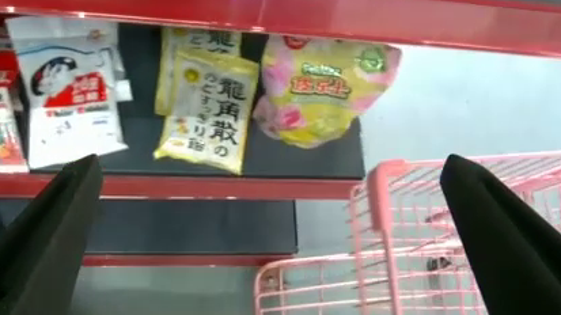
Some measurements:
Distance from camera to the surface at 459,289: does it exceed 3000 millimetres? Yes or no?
no
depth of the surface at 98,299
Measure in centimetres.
100.6
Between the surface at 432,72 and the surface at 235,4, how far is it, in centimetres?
137.9
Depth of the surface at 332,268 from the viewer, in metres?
1.119
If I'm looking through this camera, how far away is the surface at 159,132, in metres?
0.678
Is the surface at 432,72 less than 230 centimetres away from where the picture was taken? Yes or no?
yes
